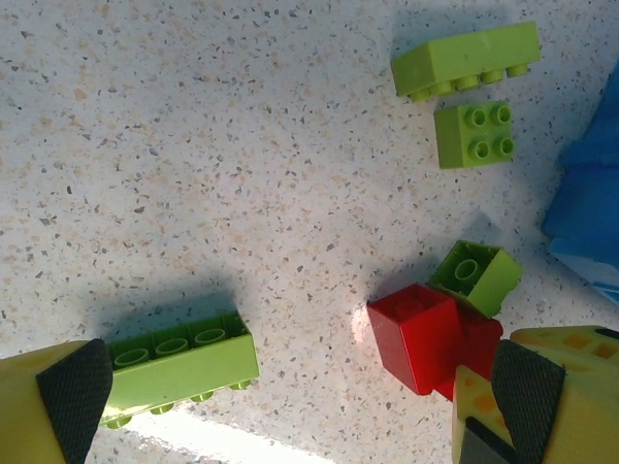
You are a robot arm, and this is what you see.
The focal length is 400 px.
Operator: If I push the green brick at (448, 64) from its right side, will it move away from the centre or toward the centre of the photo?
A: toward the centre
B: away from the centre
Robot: A
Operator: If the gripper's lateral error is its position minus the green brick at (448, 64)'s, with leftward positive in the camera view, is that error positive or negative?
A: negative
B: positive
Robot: B
